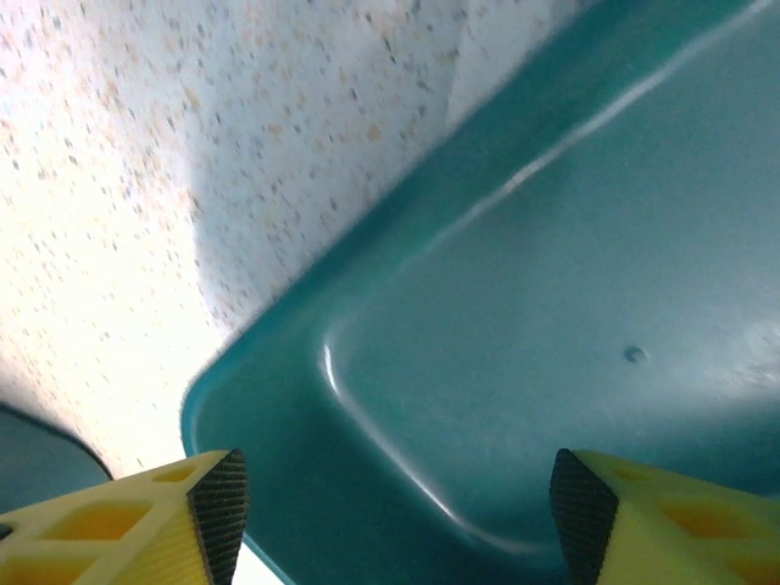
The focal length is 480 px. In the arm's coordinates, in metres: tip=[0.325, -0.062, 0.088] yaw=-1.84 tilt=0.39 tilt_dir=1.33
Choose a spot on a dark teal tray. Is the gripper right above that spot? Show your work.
Dark teal tray: at (564, 285)
Where the gripper would land: (487, 301)
Error right in the picture ≈ 0.023 m
Error up in the picture ≈ 0.010 m
Picture right, in the arm's axes = (cos(yaw), sin(yaw)) = (cos(-1.84), sin(-1.84)) = (-0.266, -0.964)
Picture up, in the arm's axes = (-sin(yaw), cos(yaw)) = (0.964, -0.266)
Move = error right · picture right + error up · picture up = 0.023 · (-0.266, -0.964) + 0.010 · (0.964, -0.266) = (0.004, -0.025) m
Target = tip + move = (0.325, -0.062) + (0.004, -0.025) = (0.329, -0.087) m
Distance to move = √(0.004² + (-0.025)²) = 0.025 m
Lined up (within 0.02 m)? 0.025 ≥ 0.02, so no
